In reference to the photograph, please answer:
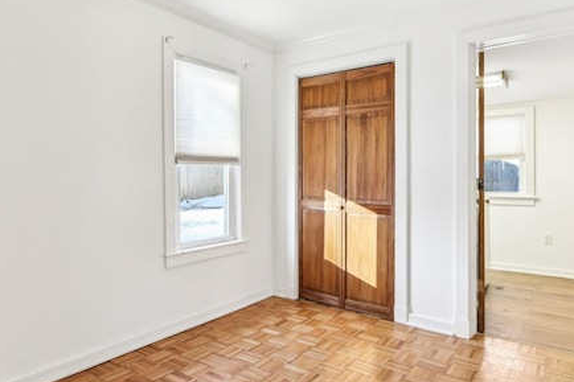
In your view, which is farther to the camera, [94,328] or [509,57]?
[509,57]

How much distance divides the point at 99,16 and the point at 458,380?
319 cm

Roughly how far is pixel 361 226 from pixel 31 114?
2660 mm

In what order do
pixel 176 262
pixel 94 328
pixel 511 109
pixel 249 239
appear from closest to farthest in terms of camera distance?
pixel 94 328
pixel 176 262
pixel 249 239
pixel 511 109

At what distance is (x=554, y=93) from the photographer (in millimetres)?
5264

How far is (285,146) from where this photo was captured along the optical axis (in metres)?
4.11

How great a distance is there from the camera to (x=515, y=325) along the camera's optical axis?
3.50 m

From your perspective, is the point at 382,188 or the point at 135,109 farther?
the point at 382,188

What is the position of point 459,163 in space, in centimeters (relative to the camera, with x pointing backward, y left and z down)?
(-316, -130, -21)

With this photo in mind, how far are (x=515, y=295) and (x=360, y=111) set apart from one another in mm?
2678

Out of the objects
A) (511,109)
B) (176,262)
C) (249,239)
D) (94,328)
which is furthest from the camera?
(511,109)

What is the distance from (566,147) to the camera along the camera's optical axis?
5468 mm

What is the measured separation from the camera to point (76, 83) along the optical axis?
2.48m

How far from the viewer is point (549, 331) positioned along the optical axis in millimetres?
3396

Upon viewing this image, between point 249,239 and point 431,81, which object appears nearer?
point 431,81

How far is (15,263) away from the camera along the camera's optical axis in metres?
2.22

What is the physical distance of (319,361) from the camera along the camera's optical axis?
2746mm

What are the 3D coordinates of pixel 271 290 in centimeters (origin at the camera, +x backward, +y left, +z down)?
(-423, 16, 102)

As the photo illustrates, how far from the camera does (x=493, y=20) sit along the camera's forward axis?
9.90 feet

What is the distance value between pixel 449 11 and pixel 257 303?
118 inches

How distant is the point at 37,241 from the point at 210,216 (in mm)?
1483

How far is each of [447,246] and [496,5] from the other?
1811 mm

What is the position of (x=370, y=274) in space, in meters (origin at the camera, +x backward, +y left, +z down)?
(-3.65, -0.73, 0.73)
